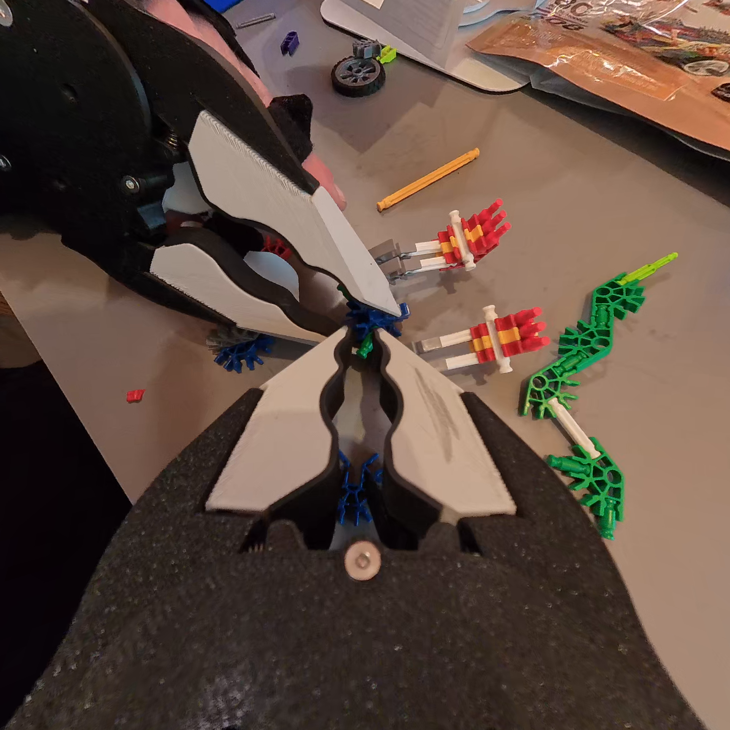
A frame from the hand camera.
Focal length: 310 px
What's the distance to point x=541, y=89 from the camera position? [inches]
~9.3in
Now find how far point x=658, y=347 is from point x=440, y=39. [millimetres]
~247mm
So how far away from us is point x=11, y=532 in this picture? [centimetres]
~15.2cm
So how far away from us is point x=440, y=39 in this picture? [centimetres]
~21.3cm
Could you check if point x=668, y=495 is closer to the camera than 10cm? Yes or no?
no
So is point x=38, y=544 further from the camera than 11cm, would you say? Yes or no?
yes
